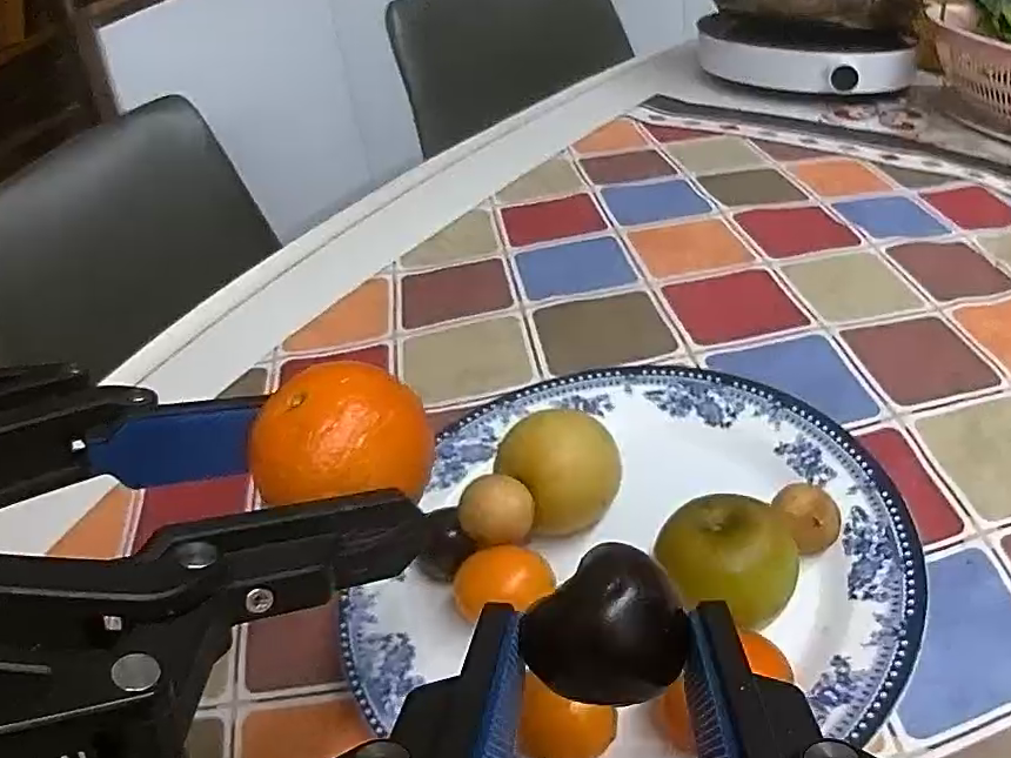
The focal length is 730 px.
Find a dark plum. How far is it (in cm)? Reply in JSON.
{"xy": [608, 639], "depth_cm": 10.9}
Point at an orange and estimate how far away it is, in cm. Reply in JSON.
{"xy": [341, 434], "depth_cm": 13.6}
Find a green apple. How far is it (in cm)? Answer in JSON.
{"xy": [729, 561], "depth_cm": 22.0}
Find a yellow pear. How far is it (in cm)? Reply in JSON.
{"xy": [558, 473], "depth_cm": 26.2}
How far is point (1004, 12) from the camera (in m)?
0.59
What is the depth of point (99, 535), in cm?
30.9
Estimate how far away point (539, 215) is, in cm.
50.8
